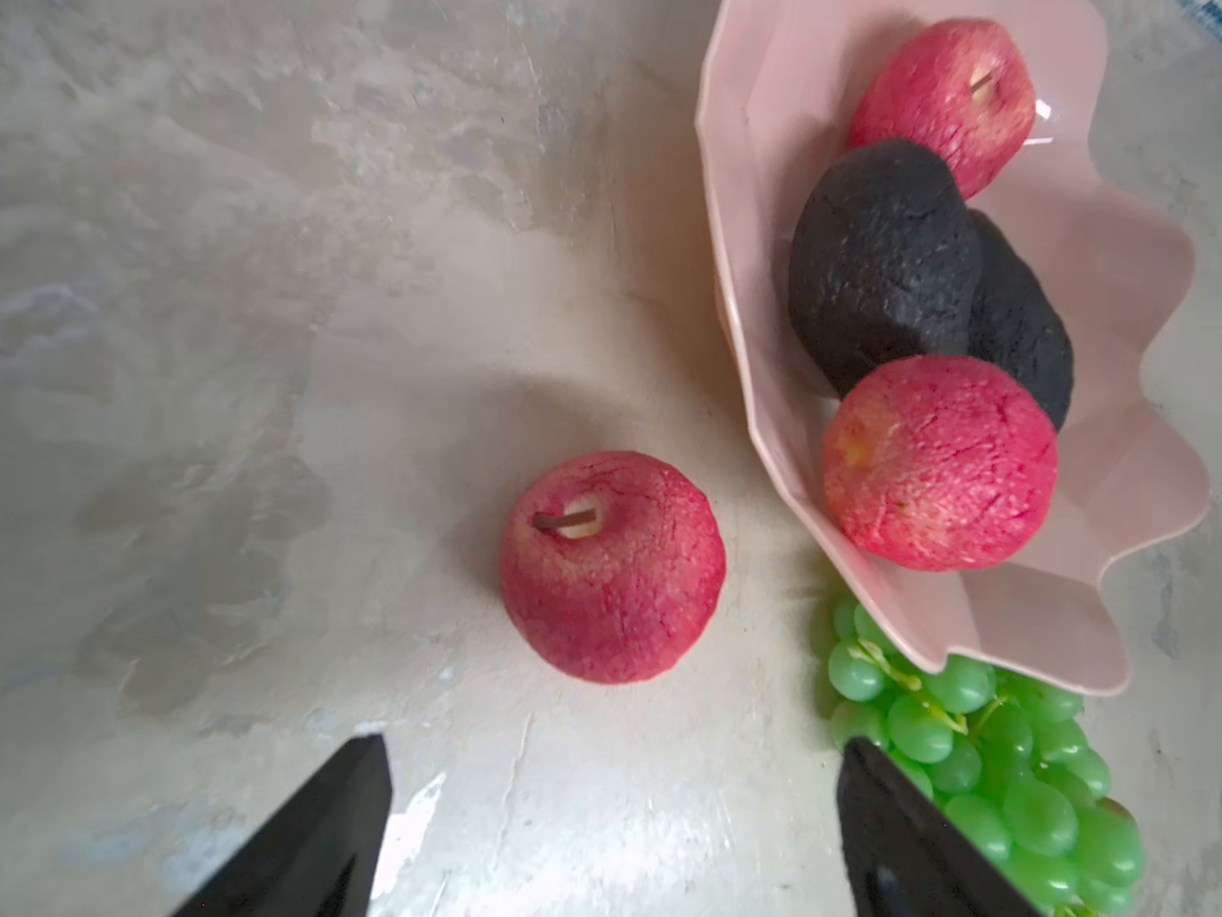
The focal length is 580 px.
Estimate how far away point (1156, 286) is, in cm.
24.3
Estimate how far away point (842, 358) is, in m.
0.197
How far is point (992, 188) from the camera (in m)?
0.255
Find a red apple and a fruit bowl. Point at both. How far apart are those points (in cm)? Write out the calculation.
Red apple: at (615, 559), depth ≈ 12.5 cm
Fruit bowl: at (823, 0), depth ≈ 19.7 cm
Gap in the image plane ≈ 17.9 cm
Depth gap = 19.7 − 12.5 = 7.2 cm
Distance = √(gap in the image plane² + depth gap²) = √(17.9² + 7.2²) = 19.3 cm
